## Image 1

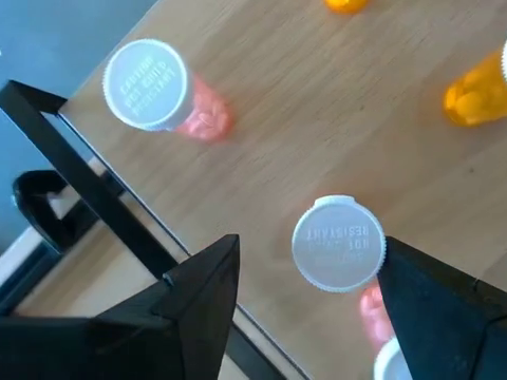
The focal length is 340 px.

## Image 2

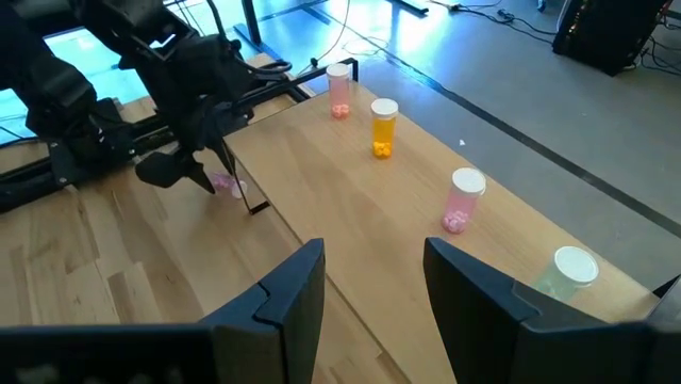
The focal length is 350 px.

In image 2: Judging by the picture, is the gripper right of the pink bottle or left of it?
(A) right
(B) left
(B) left

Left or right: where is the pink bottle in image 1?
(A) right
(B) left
(B) left

